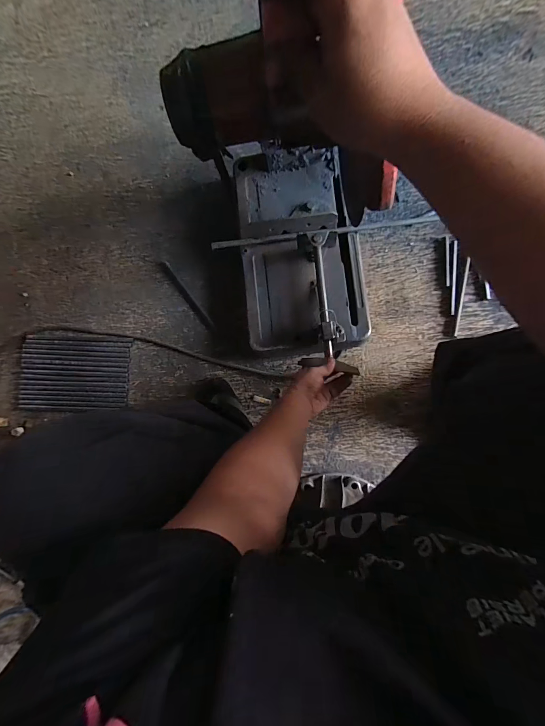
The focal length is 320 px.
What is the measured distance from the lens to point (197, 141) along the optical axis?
16.85 inches

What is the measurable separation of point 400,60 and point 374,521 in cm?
32.5

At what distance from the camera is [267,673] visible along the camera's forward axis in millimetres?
133

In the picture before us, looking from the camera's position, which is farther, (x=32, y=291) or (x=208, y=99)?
(x=32, y=291)

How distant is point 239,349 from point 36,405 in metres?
0.509

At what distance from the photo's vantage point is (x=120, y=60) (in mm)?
823

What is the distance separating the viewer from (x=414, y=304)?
698 mm

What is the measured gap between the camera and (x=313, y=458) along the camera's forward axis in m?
0.695

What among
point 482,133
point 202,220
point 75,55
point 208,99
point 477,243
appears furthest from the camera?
point 75,55

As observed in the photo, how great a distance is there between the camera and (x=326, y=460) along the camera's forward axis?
692 millimetres

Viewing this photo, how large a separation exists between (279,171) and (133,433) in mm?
616

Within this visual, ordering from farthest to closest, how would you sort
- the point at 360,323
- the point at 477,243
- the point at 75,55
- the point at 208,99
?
1. the point at 75,55
2. the point at 360,323
3. the point at 208,99
4. the point at 477,243

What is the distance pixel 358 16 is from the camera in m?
0.177

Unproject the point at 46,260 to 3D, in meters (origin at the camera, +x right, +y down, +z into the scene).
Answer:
(-0.564, -0.257, 0.789)

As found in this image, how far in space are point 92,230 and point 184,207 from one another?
0.248m

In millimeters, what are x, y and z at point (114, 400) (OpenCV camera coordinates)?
(-374, 90, 748)

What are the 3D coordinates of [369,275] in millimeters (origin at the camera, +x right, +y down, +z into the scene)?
(220, -198, 718)

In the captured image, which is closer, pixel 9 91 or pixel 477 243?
pixel 477 243

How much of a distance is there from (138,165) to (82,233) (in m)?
0.225

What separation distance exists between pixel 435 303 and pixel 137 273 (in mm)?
693

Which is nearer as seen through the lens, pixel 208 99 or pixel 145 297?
pixel 208 99

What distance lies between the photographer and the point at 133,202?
2.590ft

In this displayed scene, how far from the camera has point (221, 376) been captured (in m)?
0.733
